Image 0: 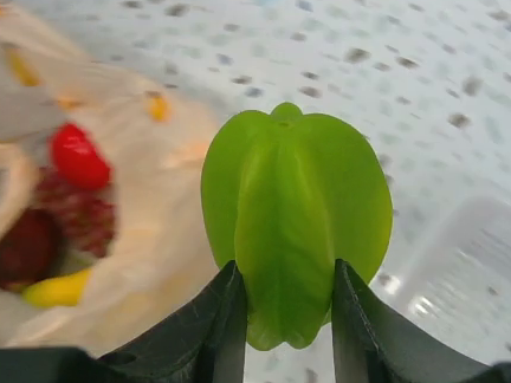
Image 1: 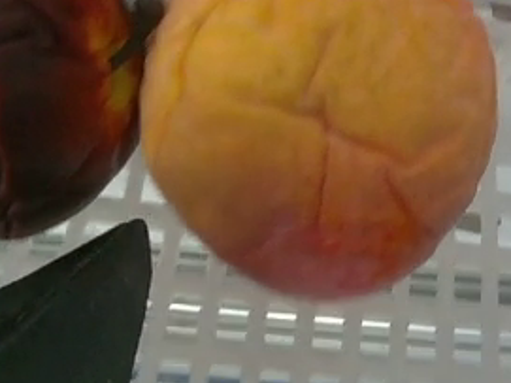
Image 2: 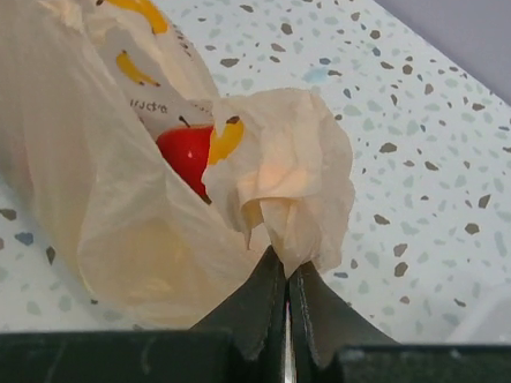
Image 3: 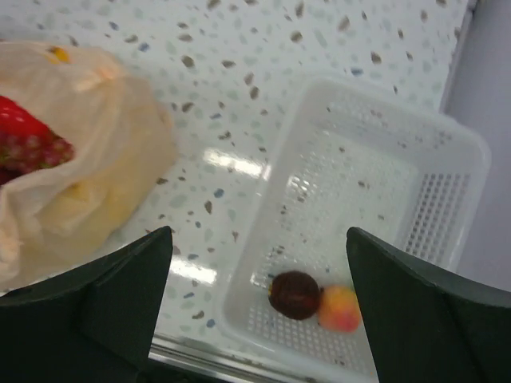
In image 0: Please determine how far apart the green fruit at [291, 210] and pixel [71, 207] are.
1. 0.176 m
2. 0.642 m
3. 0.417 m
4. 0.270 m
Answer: 3
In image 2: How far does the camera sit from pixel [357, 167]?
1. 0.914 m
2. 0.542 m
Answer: 2
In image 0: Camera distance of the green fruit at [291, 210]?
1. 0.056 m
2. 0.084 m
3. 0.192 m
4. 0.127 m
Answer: 4
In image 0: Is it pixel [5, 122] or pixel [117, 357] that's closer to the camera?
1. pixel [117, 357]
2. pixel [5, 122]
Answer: 1
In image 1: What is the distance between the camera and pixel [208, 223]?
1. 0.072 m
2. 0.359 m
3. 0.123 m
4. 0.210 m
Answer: 3
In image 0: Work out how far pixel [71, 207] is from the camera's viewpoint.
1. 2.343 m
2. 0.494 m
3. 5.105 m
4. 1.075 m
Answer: 2
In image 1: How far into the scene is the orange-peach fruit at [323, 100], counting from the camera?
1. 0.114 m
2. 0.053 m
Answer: 1
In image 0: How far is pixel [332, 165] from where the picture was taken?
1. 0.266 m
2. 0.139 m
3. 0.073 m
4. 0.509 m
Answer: 2
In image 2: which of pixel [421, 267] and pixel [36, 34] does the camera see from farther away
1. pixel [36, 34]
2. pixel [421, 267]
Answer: 2
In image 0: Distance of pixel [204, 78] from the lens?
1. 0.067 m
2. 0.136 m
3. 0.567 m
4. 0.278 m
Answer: 3
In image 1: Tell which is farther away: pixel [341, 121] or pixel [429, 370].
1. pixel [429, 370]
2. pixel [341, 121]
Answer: 1
